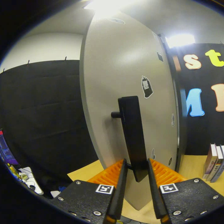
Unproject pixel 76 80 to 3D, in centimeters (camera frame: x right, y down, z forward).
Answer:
(-46.7, -43.9, 116.2)

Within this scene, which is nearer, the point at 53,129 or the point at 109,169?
the point at 109,169

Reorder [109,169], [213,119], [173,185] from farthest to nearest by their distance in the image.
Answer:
[213,119]
[109,169]
[173,185]

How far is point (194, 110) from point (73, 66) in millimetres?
1514

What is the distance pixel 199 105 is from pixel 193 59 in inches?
22.75

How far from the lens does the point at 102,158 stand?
11.5 centimetres

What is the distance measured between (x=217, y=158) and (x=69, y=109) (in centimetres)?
130.5

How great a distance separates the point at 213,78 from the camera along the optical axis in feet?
1.750

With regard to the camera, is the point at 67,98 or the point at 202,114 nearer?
the point at 202,114

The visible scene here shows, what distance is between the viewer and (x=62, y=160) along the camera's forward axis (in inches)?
36.02

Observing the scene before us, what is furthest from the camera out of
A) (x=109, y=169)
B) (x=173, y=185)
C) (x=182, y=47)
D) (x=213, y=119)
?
(x=182, y=47)

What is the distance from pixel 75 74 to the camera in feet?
3.796

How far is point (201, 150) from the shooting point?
647mm

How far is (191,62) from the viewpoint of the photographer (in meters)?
0.691

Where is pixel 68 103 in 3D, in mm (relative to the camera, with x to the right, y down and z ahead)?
(-496, -107, 1085)

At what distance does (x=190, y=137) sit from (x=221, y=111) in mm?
437

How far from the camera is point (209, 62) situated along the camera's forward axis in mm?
529

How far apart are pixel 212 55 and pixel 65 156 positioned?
6.552 feet

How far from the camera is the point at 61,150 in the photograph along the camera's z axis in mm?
943

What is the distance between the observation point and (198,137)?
27.12 inches

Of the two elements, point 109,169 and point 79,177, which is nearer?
point 109,169

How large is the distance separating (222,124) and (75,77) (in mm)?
1701

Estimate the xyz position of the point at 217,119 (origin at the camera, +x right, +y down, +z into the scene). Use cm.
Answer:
(91.2, 6.5, 53.7)
